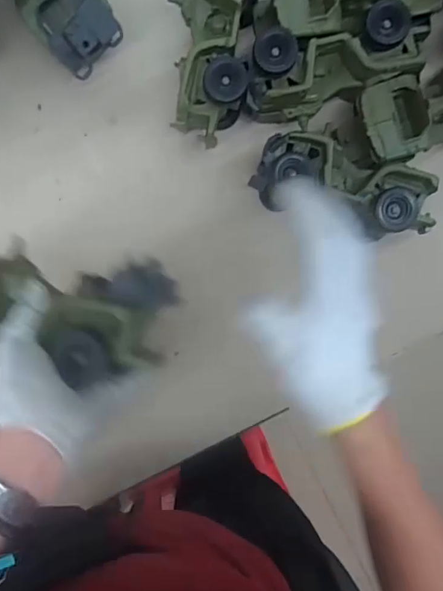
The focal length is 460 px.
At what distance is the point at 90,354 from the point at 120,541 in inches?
6.32

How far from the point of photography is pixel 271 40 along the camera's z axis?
0.494 m

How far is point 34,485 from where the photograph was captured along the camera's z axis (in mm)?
275

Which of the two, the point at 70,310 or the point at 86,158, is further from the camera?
the point at 86,158

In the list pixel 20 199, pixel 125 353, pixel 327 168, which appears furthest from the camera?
pixel 20 199

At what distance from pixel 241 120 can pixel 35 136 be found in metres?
0.244

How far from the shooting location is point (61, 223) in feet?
1.816

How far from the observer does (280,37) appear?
49.1 centimetres

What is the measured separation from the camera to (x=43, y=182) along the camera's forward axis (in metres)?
0.547

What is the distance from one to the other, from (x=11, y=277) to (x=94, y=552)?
227 mm

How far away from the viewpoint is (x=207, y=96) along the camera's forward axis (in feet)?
1.631

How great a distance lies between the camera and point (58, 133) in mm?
549

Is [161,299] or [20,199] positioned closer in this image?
[161,299]

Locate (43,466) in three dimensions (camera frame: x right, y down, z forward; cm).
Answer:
(-12.0, 11.5, 28.5)

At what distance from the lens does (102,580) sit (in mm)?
312

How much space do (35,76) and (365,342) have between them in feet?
1.559

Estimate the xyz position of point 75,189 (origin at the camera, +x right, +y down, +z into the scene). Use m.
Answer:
(-0.178, -0.125, 0.554)

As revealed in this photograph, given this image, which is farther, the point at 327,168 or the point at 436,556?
the point at 327,168

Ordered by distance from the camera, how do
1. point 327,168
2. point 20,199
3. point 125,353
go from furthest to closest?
point 20,199
point 327,168
point 125,353

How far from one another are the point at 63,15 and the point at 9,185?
187mm

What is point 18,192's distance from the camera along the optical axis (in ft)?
1.794

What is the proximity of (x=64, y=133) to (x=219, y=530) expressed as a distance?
0.468 metres

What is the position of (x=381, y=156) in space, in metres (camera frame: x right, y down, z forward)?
(0.163, -0.140, 0.510)
